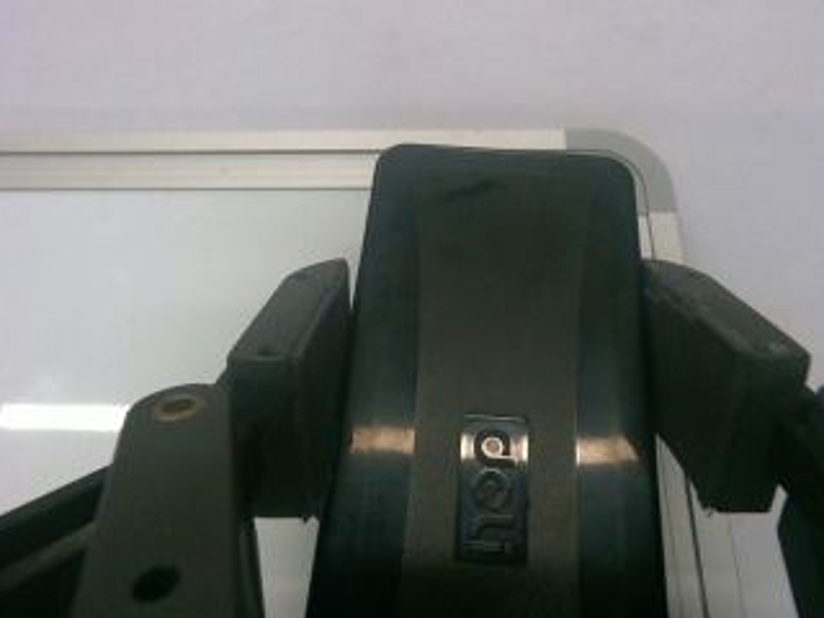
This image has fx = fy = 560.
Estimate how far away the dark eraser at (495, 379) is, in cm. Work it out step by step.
Real span ≈ 4.4 cm
Edge pixels: (351, 379), (639, 379)
Span in the image = 639 - 351 = 288 px
Depth = focal length · real span / span in the image = 560 · 4.4 / 288 = 8.6 cm
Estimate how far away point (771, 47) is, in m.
0.176
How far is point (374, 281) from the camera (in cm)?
9.3
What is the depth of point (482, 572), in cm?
7.3
